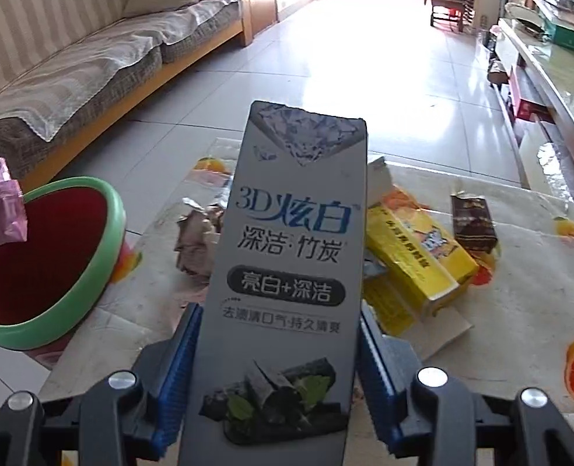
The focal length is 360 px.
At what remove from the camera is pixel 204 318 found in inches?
3.93

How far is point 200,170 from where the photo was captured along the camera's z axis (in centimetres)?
46.1

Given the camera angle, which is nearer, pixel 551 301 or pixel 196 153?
pixel 551 301

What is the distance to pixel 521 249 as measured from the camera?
1.122ft

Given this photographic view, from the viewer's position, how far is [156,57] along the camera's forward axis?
1.302 m

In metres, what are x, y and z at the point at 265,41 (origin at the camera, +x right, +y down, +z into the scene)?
(-0.139, -1.299, 2.192)

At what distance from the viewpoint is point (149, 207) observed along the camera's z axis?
1.084m

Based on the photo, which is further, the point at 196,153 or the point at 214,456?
the point at 196,153

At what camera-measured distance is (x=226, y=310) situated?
10.1 cm

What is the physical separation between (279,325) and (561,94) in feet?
3.586

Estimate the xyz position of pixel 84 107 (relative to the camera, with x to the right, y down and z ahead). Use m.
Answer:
(-0.699, -0.430, 1.043)

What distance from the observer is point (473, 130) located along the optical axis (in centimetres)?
133.5

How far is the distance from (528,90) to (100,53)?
1609mm

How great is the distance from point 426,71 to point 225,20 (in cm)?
116.9

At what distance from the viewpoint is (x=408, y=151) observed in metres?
1.232

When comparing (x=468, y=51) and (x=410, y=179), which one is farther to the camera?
(x=468, y=51)

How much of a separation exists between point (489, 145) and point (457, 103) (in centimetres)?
35.6
